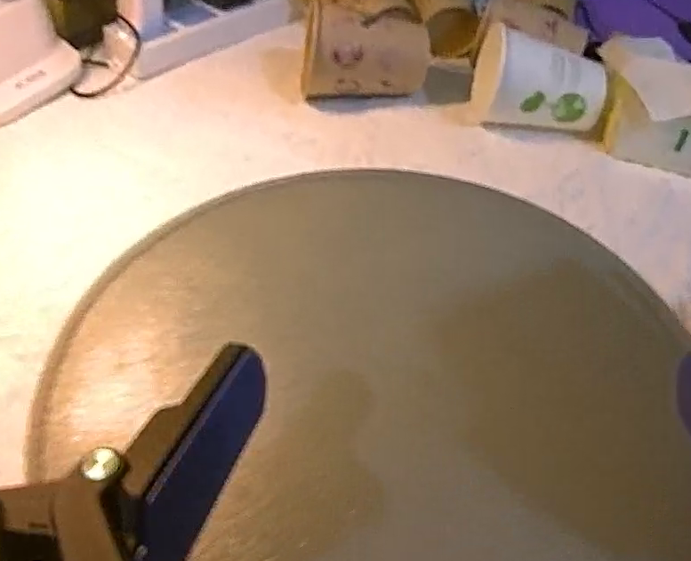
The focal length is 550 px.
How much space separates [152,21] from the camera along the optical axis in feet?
1.275

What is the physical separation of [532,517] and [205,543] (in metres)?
0.122

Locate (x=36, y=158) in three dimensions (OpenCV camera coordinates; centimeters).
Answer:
(-21.8, -7.3, 32.5)

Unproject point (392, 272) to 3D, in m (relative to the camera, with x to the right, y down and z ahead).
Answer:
(0.023, -0.004, 0.270)

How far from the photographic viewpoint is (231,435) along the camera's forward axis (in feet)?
0.349

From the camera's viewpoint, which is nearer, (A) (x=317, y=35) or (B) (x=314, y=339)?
(B) (x=314, y=339)

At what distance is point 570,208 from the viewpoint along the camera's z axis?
0.307 metres

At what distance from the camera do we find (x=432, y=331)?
246 mm

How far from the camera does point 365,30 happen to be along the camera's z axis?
336mm

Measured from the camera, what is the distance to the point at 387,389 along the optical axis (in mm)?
226

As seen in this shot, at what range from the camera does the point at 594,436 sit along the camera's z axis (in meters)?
0.207

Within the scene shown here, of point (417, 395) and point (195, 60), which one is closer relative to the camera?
point (417, 395)

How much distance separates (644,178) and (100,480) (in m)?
0.363

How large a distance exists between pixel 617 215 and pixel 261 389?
0.884ft

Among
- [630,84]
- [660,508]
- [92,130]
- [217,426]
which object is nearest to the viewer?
[217,426]

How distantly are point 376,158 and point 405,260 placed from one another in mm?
90

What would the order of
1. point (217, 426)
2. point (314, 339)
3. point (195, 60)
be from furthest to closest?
point (195, 60)
point (314, 339)
point (217, 426)

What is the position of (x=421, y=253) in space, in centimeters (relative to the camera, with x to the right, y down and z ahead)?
(3.9, -1.4, 27.8)

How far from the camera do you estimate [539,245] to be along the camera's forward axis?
0.923 ft

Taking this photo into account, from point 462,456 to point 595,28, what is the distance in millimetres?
435

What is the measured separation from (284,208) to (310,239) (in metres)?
0.029

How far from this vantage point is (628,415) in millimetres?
213

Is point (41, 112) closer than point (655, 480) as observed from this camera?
No
